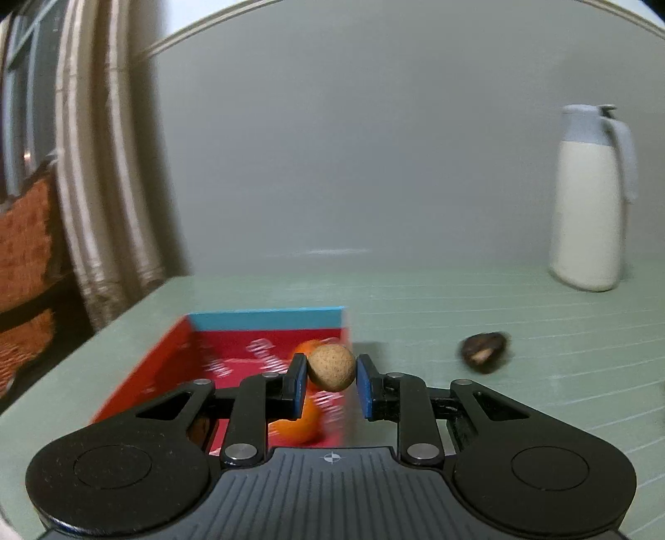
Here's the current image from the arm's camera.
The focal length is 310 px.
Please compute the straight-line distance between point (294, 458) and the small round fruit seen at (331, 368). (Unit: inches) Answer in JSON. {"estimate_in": 2.5}
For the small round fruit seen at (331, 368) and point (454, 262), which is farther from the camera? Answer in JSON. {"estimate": "point (454, 262)"}
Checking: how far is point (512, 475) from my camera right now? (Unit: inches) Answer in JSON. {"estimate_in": 1.8}
